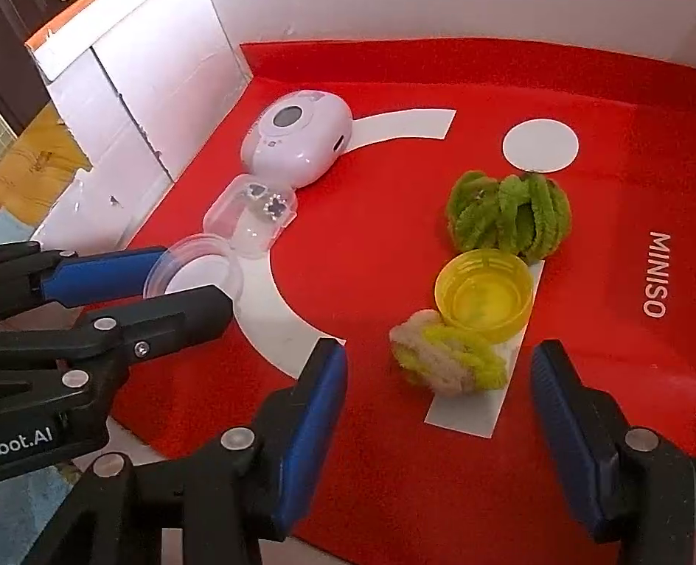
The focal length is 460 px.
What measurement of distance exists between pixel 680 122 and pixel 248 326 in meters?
0.196

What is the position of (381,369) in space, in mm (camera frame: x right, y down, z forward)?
(10, 27, 142)

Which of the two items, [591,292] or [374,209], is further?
[374,209]

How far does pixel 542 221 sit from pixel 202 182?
17.0 cm

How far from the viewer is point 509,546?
9.8 cm

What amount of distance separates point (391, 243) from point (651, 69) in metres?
0.131

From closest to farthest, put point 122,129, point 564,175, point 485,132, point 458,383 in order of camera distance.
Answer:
point 458,383
point 564,175
point 485,132
point 122,129

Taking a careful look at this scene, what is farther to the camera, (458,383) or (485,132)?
(485,132)

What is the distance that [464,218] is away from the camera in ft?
0.455

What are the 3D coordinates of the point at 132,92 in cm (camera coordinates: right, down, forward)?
(-11.3, -9.0, 19.8)

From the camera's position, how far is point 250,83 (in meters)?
0.260

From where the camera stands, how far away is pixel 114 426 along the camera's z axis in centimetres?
15.3

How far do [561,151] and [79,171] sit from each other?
0.722ft

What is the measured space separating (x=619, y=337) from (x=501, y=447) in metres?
0.049

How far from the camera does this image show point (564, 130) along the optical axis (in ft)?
0.550

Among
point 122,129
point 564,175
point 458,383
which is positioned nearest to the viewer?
point 458,383

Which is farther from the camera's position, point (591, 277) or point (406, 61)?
point (406, 61)

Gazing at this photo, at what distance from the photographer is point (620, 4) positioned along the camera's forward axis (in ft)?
0.420

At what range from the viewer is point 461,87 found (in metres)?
0.199

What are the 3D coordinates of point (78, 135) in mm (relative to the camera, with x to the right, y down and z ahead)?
(-133, -64, 183)

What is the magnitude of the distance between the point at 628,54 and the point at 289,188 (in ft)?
0.504

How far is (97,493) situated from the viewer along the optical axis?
6.6 centimetres

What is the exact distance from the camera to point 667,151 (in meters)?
0.145
